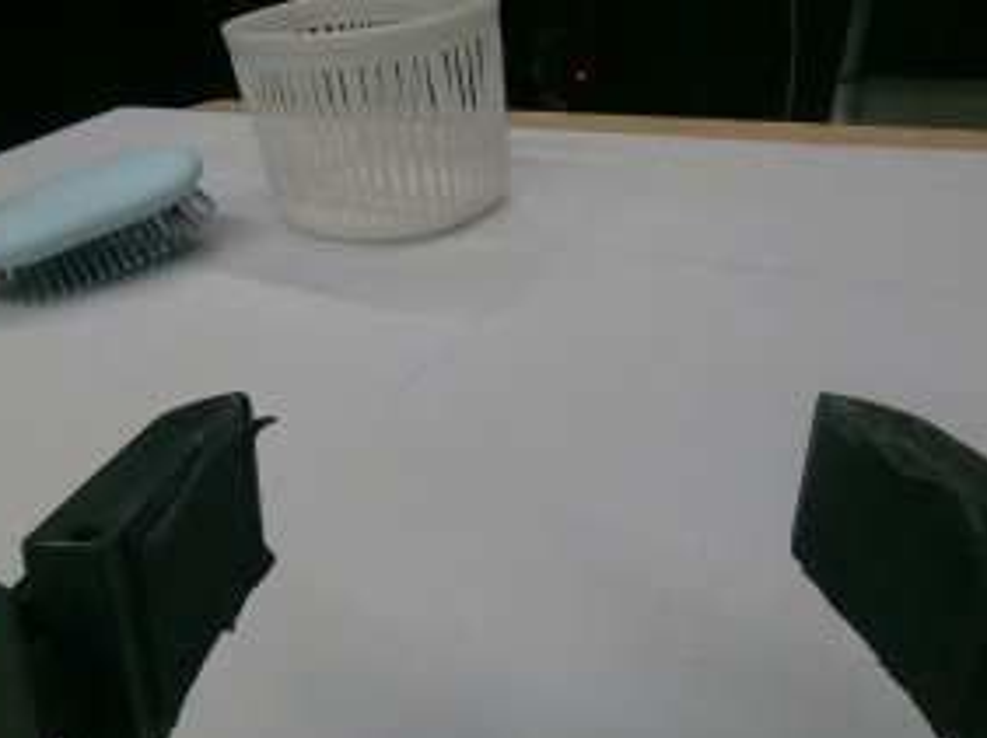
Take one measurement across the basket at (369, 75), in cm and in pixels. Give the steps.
True size ~ 11.6 cm
Edges: (253, 120), (505, 120)
Size in the image = 505 - 253 = 252 px
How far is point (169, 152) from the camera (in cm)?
37.5
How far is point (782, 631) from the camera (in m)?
0.169
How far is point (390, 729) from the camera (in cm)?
16.1
